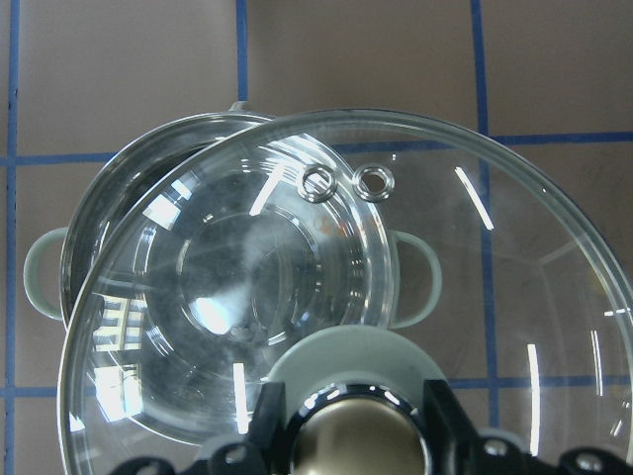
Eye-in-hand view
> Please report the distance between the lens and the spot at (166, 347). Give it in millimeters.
252 millimeters.
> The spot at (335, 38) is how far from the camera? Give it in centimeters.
45.8 centimeters.
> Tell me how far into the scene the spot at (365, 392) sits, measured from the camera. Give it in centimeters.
13.5 centimeters.
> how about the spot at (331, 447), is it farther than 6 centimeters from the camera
Yes.
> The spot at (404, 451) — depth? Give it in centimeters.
12.7 centimeters.
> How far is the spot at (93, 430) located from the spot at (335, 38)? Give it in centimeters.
39.8 centimeters.
